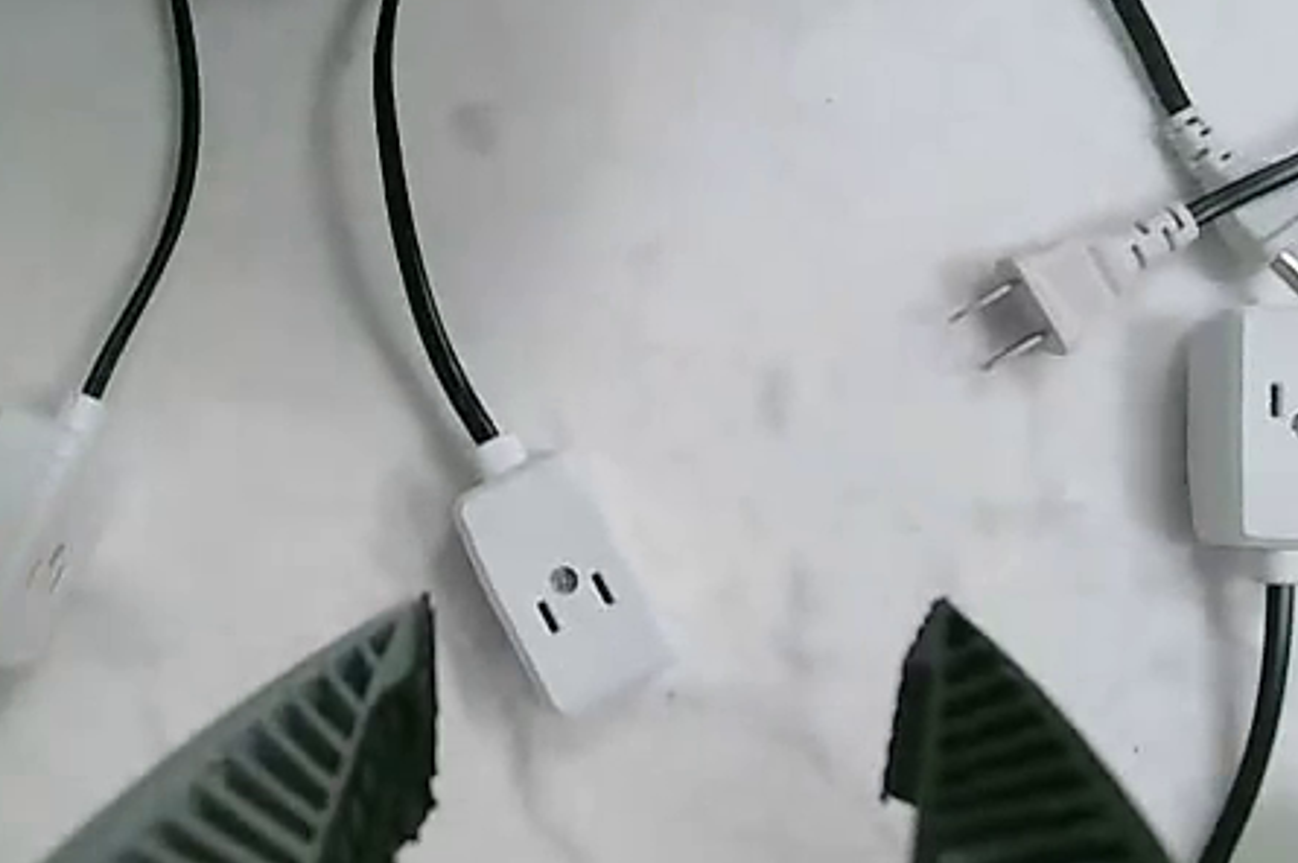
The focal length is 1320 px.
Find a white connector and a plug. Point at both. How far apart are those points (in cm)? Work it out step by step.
White connector: at (1071, 284), depth ~ 27.0 cm
Plug: at (570, 604), depth ~ 25.8 cm
Gap across the image ~ 12.1 cm
Depth gap = 27.0 - 25.8 = 1.2 cm
Total distance = sqrt(gap across the image**2 + depth gap**2) = sqrt(12.1**2 + 1.2**2) = 12.2 cm
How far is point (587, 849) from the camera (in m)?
0.27
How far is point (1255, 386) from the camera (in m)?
0.26
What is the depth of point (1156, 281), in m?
0.28
